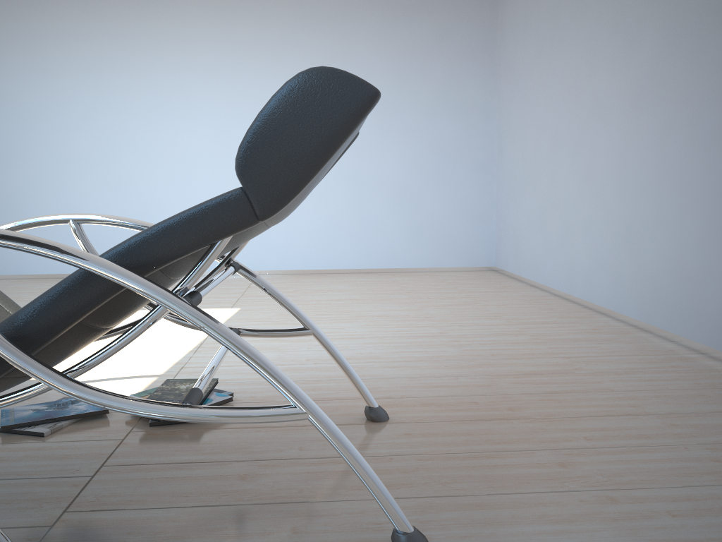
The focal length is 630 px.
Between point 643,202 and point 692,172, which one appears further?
point 643,202

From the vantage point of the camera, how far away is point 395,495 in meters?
1.49

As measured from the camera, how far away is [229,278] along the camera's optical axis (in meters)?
5.76

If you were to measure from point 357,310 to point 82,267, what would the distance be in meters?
2.90

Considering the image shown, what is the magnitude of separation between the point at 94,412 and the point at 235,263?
705 mm

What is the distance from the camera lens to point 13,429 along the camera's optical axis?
6.28 ft

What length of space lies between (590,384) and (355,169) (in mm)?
3981

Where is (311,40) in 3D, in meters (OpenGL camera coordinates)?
(-0.46, 2.14, -5.81)

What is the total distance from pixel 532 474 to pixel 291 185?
98 centimetres

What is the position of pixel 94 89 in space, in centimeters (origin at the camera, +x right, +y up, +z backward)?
(-244, 166, -573)

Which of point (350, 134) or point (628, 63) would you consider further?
point (628, 63)

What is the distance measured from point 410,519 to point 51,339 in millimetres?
843

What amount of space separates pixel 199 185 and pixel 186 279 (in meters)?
4.88

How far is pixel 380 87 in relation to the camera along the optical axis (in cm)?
590

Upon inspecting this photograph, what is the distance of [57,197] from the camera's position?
5.82 metres

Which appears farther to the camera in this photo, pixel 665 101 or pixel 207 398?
pixel 665 101

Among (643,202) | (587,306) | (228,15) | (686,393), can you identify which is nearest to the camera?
(686,393)

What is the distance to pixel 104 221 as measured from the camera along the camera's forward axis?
6.17ft

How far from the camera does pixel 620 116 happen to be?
3.55 meters

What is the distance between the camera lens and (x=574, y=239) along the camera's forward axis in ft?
13.8

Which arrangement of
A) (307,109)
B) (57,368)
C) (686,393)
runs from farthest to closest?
(57,368), (686,393), (307,109)

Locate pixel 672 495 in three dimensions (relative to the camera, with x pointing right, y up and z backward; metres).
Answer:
(0.74, -0.53, -1.48)

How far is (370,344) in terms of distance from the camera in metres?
3.05
